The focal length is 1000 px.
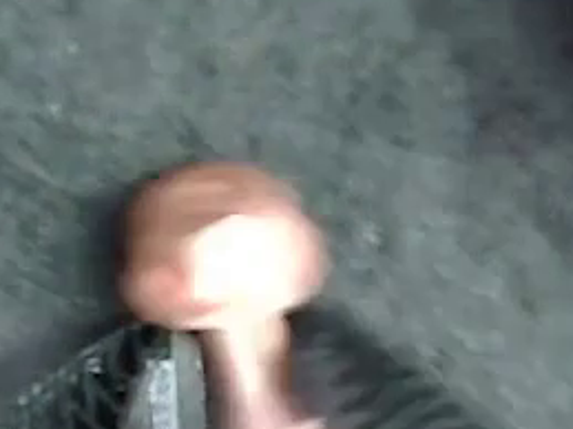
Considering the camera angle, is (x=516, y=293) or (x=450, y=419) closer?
(x=450, y=419)

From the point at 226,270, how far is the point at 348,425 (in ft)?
0.07

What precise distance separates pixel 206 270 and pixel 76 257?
1.7 centimetres

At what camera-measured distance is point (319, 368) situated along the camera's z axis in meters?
0.11

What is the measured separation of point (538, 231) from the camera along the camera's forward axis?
12.4 centimetres

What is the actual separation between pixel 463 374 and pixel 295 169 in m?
0.04

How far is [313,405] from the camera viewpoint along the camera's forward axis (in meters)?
0.11

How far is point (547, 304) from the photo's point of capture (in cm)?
12.8

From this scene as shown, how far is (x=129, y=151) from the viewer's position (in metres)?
0.11

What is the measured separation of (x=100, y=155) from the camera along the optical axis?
0.360 feet

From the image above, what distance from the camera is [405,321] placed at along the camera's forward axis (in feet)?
0.41

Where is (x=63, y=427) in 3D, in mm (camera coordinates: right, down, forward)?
(-22, 21, 99)

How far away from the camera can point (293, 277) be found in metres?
0.11

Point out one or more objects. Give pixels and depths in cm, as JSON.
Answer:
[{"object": "copper bolt", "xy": [255, 425], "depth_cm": 10.9}]

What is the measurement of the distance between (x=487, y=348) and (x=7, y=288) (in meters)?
0.06

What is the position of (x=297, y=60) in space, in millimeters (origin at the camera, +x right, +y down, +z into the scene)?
(1, -17, 108)

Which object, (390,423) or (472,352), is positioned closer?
(390,423)
